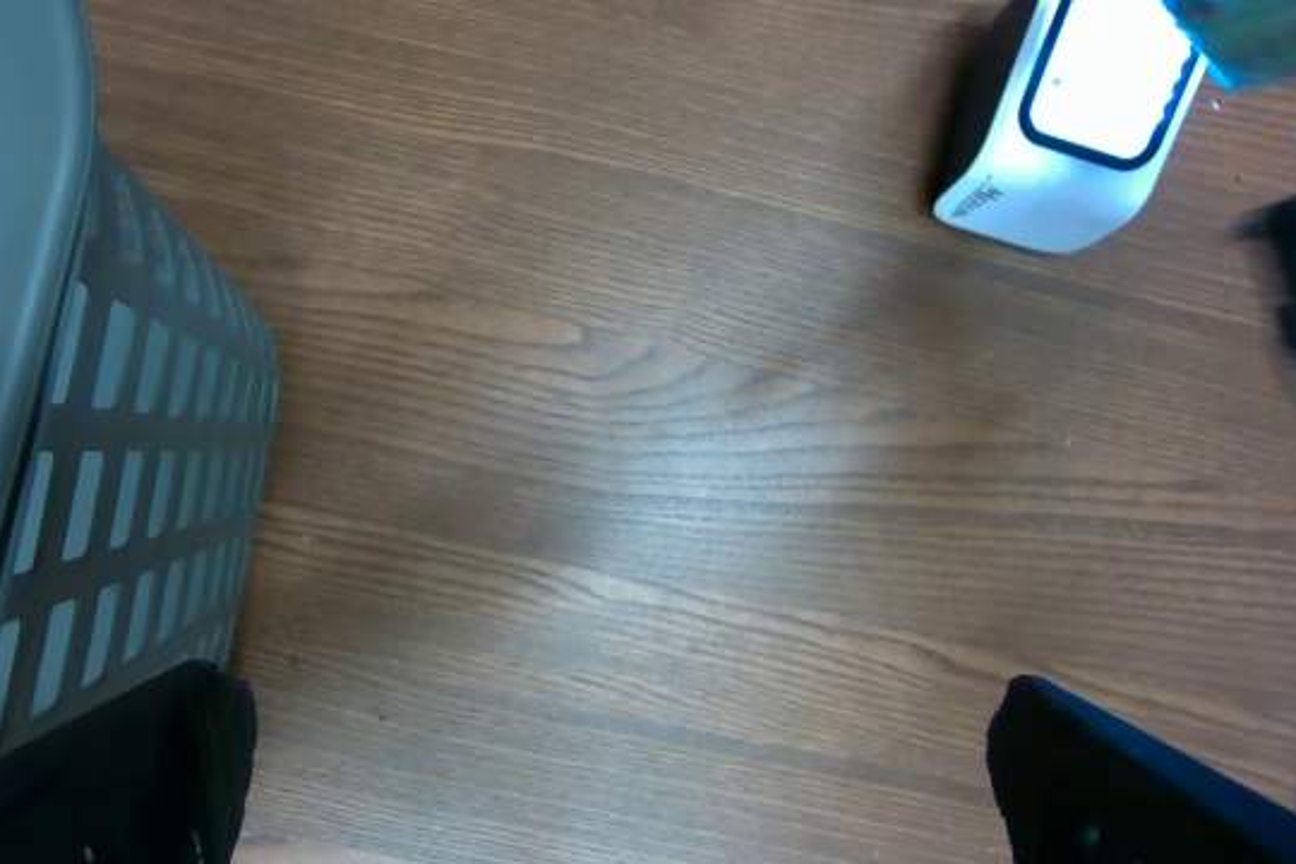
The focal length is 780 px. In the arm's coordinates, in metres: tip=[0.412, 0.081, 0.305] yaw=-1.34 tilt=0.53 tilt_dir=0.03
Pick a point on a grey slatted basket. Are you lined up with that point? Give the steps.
Grey slatted basket: at (10, 356)
Where the gripper would land: (541, 534)
Offset right in the picture ~ -0.099 m
Offset up in the picture ~ 0.049 m
Picture right, in the arm's axes = (cos(yaw), sin(yaw)) = (cos(-1.34), sin(-1.34)) = (0.229, -0.973)
Picture up, in the arm's axes = (-sin(yaw), cos(yaw)) = (0.973, 0.229)
Move = offset right * picture right + offset up * picture up = -0.099 * (0.229, -0.973) + 0.049 * (0.973, 0.229) = (0.025, 0.108) m
Goal = tip + move = (0.412, 0.081) + (0.025, 0.108) = (0.437, 0.189) m
Length of the move = sqrt(0.025**2 + 0.108**2) = 0.111 m
Lined up (within 0.02 m)? 0.111 >= 0.02, so no
